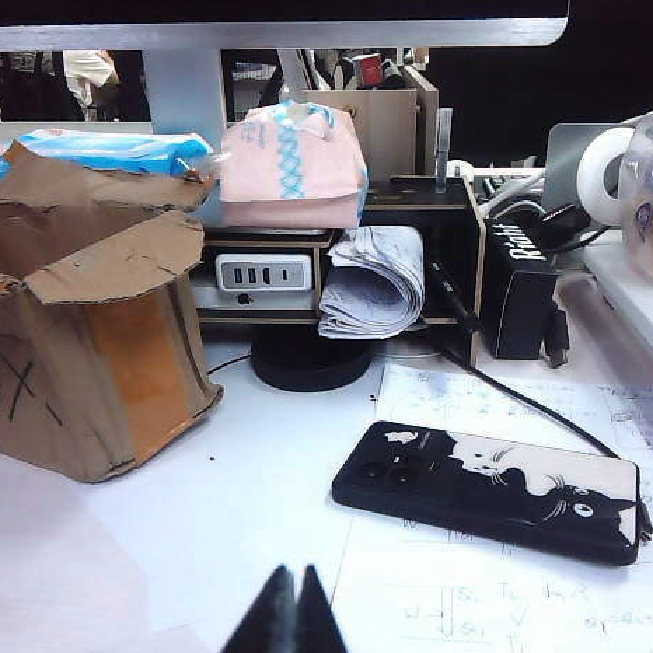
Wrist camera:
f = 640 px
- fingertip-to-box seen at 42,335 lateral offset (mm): 167 to the left
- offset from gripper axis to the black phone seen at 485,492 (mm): 76 to the right, 187 down
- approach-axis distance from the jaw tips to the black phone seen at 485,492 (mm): 197
